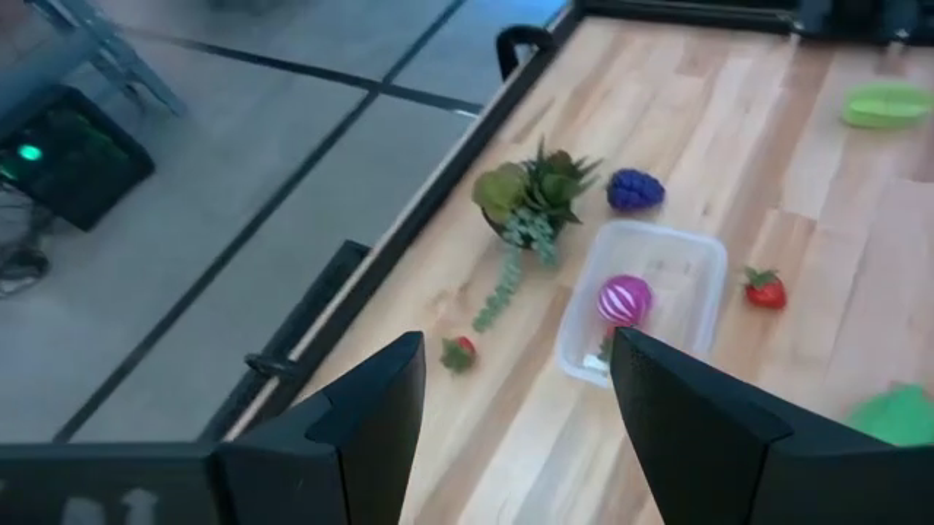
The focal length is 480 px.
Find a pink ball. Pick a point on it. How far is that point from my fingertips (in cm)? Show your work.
Where the fingertips would meet: pixel (515, 350), depth ~ 11.0 cm
Pink ball: pixel (623, 304), depth ~ 43.8 cm
Ahead = object depth - fingertip depth = 43.8 - 11.0 = 32.8 cm
Right of the fingertips ~ 13.1 cm
Down from the fingertips ~ 1.5 cm
Distance = sqrt(ahead**2 + right**2 + down**2) = sqrt(32.8**2 + 13.1**2 + 1.5**2) = 35.4 cm
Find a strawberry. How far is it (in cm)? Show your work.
Location: (763, 286)
Edges: (764, 306), (767, 270)
Size in pixels = sqrt((767 - 764)**2 + (306 - 270)**2) = 36 px
Actual size ~ 3.4 cm
Depth = focal length * actual size / size in pixels = 480 * 3.4 / 36 = 45.3 cm
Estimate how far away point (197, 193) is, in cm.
216.5
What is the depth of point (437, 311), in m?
0.542
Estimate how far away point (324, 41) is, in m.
2.632
